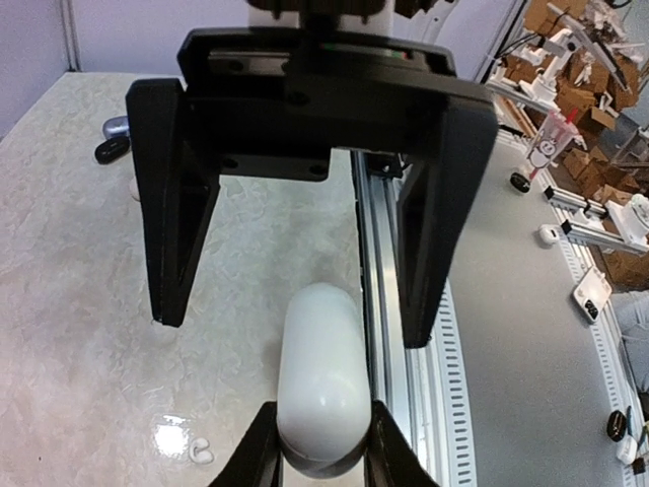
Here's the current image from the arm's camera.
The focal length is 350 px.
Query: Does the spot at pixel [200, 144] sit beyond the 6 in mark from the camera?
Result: no
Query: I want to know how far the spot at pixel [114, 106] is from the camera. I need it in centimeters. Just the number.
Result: 57.4
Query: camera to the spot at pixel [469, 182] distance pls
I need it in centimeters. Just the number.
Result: 9.7
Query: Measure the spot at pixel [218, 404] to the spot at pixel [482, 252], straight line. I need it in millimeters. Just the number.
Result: 472
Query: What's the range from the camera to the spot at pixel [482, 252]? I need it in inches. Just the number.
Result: 21.7
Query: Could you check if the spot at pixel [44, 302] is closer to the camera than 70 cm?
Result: yes
